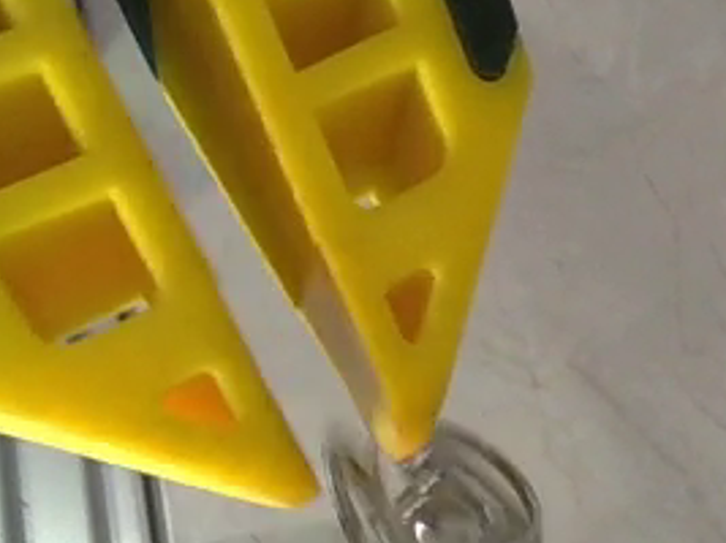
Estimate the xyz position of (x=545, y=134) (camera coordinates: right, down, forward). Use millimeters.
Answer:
(83, -62, 481)

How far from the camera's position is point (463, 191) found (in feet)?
0.317

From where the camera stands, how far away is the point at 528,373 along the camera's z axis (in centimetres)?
43.2

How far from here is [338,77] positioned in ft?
0.304

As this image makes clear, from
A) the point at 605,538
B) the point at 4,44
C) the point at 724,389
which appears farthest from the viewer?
the point at 724,389

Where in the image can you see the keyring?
[458, 522]

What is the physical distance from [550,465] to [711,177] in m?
0.158

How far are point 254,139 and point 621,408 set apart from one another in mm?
353

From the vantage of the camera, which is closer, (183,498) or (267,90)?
(267,90)

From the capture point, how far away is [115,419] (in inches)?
3.49

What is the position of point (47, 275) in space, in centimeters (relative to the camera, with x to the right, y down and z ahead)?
(-2.6, 0.0, 9.1)

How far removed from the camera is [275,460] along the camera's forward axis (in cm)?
9.4

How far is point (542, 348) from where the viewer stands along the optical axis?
0.436 meters

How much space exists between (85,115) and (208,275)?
16 mm

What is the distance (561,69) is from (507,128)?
0.414 meters

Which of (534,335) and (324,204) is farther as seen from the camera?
(534,335)

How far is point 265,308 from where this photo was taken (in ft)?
1.435

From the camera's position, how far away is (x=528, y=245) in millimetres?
457
